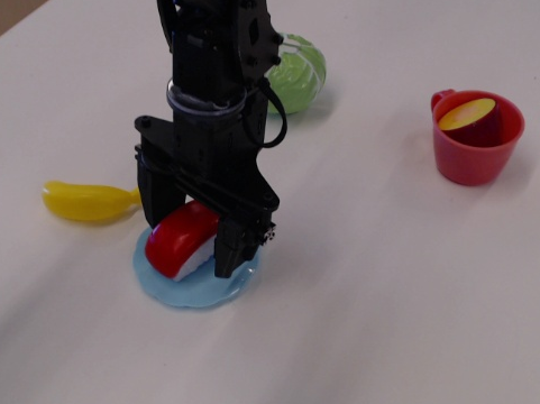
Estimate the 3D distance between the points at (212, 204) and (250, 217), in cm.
2.8
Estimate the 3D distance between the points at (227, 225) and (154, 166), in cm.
6.1
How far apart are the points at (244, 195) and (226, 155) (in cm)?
2.4
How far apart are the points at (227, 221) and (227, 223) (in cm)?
0.1
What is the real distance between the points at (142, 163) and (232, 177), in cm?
6.0
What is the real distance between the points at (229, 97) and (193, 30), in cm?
3.7
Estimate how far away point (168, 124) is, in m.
0.390
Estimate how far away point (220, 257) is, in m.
0.382
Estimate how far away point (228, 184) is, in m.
0.358
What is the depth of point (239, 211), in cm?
36.2
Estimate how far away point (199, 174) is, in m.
0.360
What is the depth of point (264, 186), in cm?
36.0
